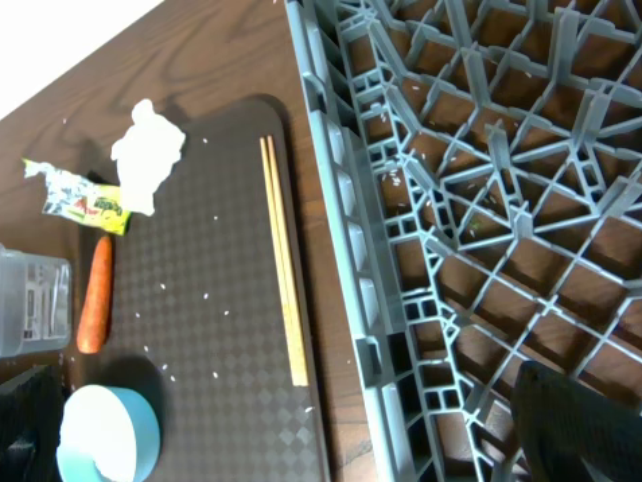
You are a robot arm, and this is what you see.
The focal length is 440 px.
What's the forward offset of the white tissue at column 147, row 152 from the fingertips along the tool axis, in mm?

414 millimetres

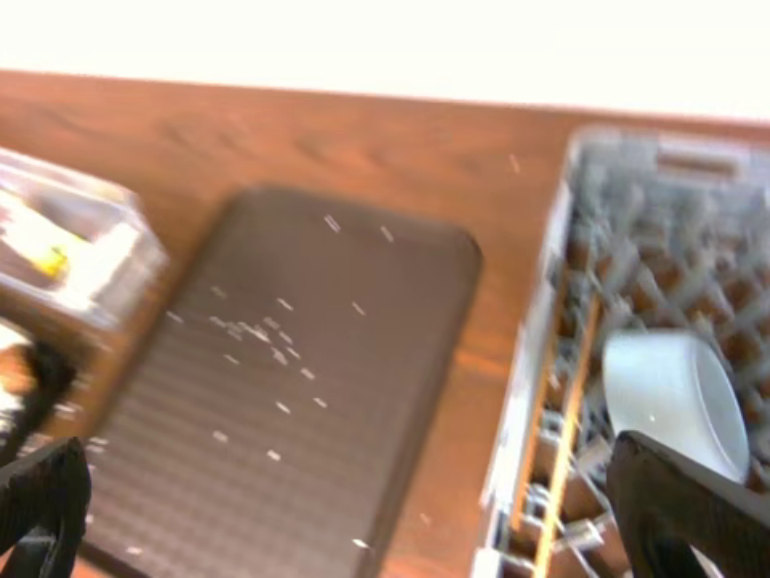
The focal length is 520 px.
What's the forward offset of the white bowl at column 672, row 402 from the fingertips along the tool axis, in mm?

187 millimetres

